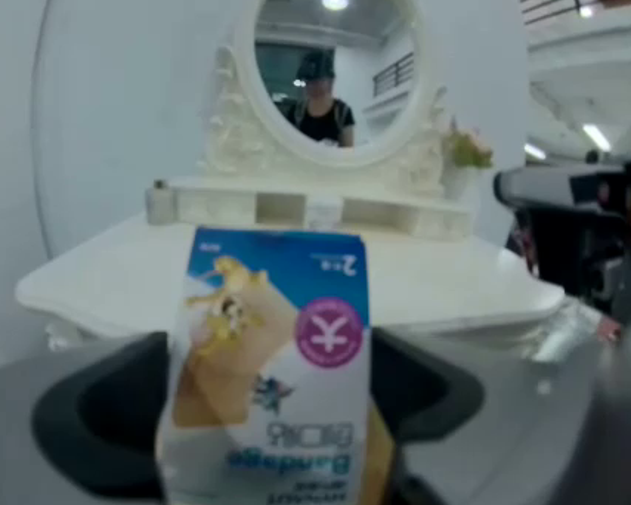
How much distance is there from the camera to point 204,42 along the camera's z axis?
35.8cm

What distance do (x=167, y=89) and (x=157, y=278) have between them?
19.63 inches

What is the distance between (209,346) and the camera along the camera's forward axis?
0.285 feet

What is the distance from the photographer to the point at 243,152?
1.547 feet

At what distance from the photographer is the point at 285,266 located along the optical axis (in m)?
0.104

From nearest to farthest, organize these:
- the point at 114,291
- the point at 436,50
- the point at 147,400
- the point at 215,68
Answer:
the point at 147,400
the point at 114,291
the point at 215,68
the point at 436,50

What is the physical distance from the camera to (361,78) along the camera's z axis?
9.823 feet

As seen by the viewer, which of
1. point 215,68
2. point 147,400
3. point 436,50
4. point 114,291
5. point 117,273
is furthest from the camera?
point 436,50

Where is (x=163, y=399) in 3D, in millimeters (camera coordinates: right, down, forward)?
(-62, 67, 75)

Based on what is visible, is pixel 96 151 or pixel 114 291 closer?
pixel 114 291

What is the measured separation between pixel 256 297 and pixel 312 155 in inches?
18.90

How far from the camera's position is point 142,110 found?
15.38 inches

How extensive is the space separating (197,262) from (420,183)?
2.109 ft

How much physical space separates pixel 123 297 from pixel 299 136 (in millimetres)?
479

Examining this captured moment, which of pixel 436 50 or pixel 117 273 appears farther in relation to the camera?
pixel 436 50

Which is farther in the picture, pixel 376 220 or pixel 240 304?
pixel 376 220

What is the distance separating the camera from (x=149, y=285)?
0.726 feet

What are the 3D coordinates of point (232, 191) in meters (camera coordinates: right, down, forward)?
(-0.158, -0.118, 0.398)

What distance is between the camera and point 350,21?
8.439 feet

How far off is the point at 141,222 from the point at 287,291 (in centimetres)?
45.4

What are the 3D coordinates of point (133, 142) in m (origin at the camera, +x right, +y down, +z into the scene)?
(-0.473, -0.287, 0.419)

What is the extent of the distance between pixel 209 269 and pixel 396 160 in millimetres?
591

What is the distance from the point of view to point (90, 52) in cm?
26.7
